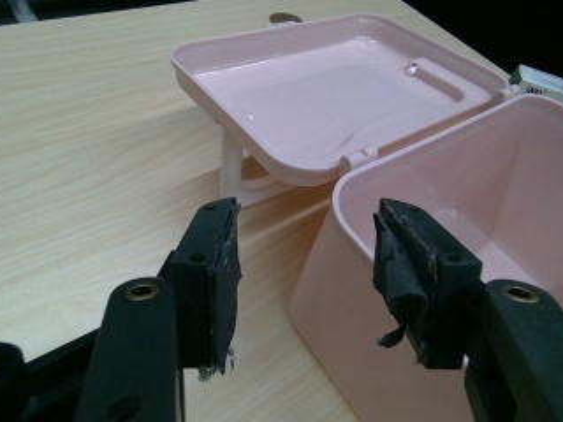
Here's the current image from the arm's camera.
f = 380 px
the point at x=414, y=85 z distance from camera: 31.7 cm
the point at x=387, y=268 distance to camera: 9.3 cm
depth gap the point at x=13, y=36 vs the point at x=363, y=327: 21.0 cm
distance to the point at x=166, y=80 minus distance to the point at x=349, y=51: 6.2 cm
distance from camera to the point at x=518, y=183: 30.7 cm
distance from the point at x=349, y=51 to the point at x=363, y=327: 25.4 cm
